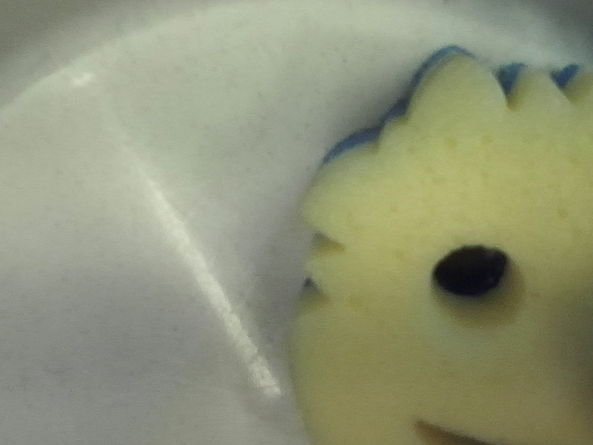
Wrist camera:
What's the distance from my viewpoint to the round yellow smiling sponge at pixel (391, 369), in mm? Tell me briefly.
164 millimetres, roughly.

Depth reading at the spot at (491, 352), in mm? Tell me briefly.
Close to 160 millimetres.

How far does the camera sit from the spot at (504, 387), in mm? Tell me briefly.
Roughly 162 millimetres from the viewpoint.

Of the spot at (338, 83) and the spot at (464, 141), which sits deeper in the scene? Tell me briefly.
The spot at (338, 83), by depth.

Estimate the distance that separates the pale plate at pixel (31, 286) and the round yellow smiling sponge at pixel (391, 369). (in mm) Tell me briefly.
My estimate is 83 millimetres.

Can you estimate how far the spot at (491, 352) is from the spot at (338, 83), in mm? Tell me briefly.
Estimated: 64 millimetres.

Say the depth of the pale plate at pixel (31, 286). (in mm) Tell me briefly.
Roughly 199 millimetres.

